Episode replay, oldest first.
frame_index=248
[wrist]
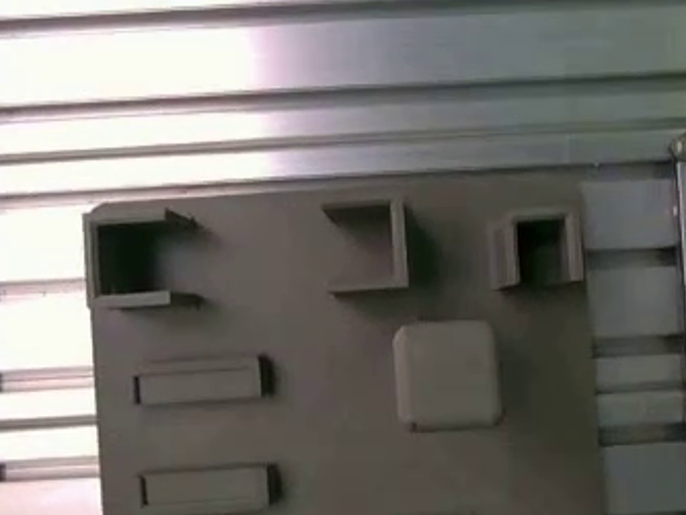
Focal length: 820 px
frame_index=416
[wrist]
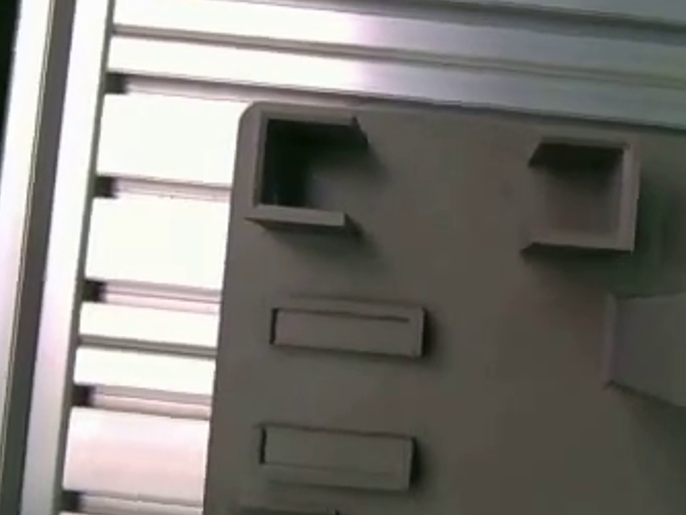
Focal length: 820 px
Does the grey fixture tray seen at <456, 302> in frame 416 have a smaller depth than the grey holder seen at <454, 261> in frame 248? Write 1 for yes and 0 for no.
1
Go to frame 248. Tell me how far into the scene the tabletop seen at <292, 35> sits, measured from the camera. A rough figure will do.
376 millimetres
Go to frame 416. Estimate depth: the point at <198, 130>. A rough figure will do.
318 millimetres
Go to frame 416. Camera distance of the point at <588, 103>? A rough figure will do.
301 millimetres
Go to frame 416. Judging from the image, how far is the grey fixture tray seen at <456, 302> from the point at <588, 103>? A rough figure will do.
91 millimetres
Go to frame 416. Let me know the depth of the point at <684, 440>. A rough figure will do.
284 millimetres
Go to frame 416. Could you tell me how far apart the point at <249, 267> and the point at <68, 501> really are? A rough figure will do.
113 millimetres
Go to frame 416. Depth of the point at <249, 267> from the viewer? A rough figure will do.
305 millimetres
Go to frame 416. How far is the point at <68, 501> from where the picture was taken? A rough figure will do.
316 millimetres
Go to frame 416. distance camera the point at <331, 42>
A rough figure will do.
314 millimetres
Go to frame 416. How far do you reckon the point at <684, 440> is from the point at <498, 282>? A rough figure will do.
90 millimetres
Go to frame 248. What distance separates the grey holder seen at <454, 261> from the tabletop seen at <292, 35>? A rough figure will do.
126 millimetres
